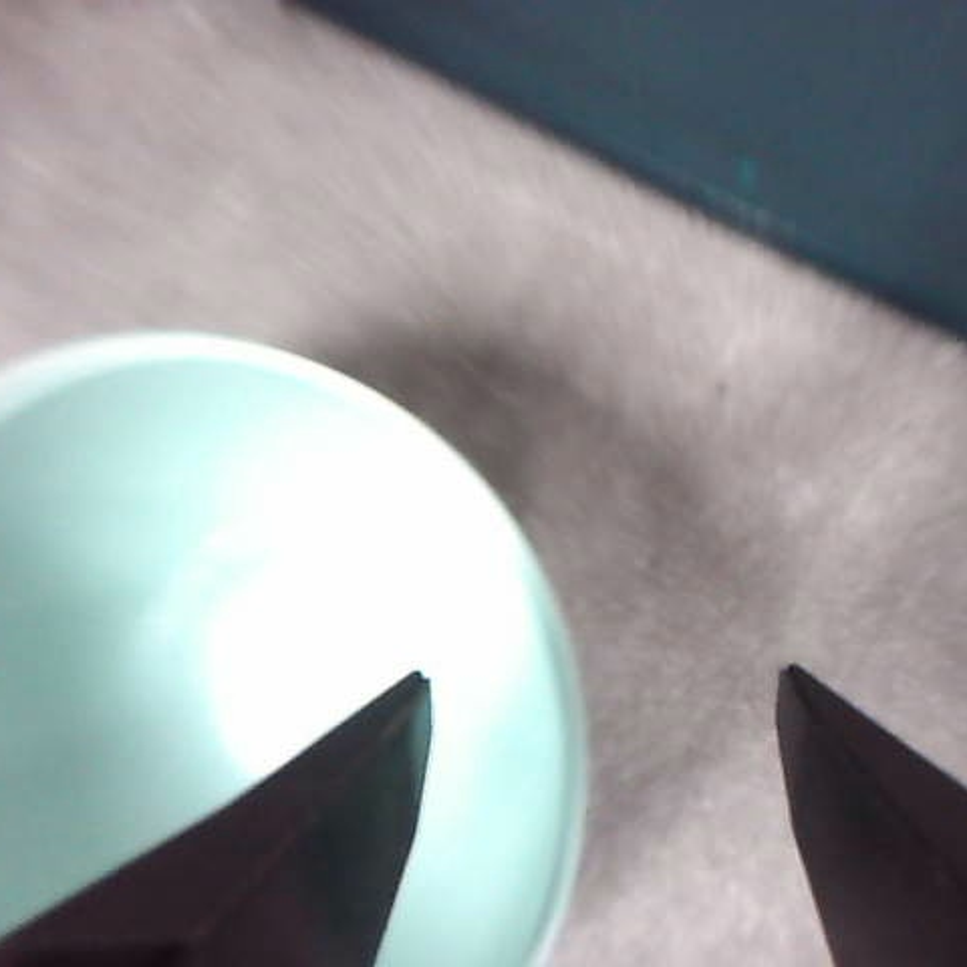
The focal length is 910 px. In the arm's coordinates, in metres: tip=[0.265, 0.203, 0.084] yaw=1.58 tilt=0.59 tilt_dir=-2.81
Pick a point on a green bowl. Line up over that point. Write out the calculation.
Green bowl: pixel (208, 542)
Spot straight below the gripper: (662, 684)
Error right in the picture: about -0.089 m
Error up in the picture: about 0.027 m
Picture right, in the arm's axes = (cos(yaw), sin(yaw)) = (cos(1.58), sin(1.58)) = (-0.009, 1.000)
Picture up, in the arm's axes = (-sin(yaw), cos(yaw)) = (-1.000, -0.009)
Move = error right * picture right + error up * picture up = -0.089 * (-0.009, 1.000) + 0.027 * (-1.000, -0.009) = (-0.026, -0.089) m
Goal = tip + move = (0.265, 0.203) + (-0.026, -0.089) = (0.239, 0.114) m
Length of the move = sqrt((-0.026)^2 + (-0.089)^2) = 0.093 m
Already lined up (within 0.02 m)? 0.093 >= 0.02, so no
